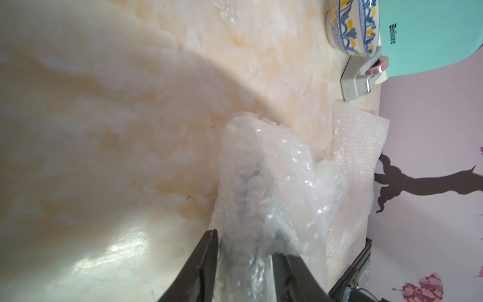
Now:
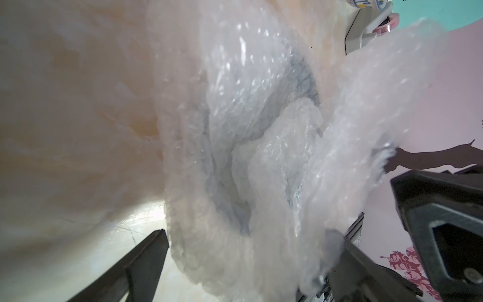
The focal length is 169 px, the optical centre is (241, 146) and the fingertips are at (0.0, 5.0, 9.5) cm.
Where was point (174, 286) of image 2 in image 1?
out of view
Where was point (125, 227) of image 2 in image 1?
[145, 281]
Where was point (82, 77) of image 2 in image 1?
[120, 153]
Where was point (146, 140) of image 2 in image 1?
[167, 198]
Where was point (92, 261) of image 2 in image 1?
out of view
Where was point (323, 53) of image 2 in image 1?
[321, 94]
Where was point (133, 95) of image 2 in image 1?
[159, 160]
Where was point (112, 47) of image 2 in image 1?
[145, 125]
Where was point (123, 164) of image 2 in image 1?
[147, 222]
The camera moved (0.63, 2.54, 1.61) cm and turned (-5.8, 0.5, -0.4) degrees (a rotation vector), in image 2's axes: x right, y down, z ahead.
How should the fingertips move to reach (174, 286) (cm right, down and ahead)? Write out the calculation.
Match in image 1: out of view, so can't triangulate
Depth by eye ≈ 13.6 cm
Right of the camera ≈ -5.5 cm
Down from the camera ≈ 10.6 cm
From the fingertips = (right, down, depth) - fingertips = (-5.5, 10.6, 13.6) - (0.0, 5.0, 9.5) = (-5.5, 5.6, 4.1) cm
Would closing now pinch that exact spot? no
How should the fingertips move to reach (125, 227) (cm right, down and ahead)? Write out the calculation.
Match in image 1: (145, 281)
Lens distortion: small, but non-square pixels can throw off triangulation
Depth by eye ≈ 10.6 cm
Right of the camera ≈ -7.4 cm
Down from the camera ≈ 4.8 cm
From the fingertips = (right, down, depth) - fingertips = (-7.4, 4.8, 10.6) - (0.0, 5.0, 9.5) = (-7.4, -0.2, 1.1) cm
Would closing now pinch that exact spot? no
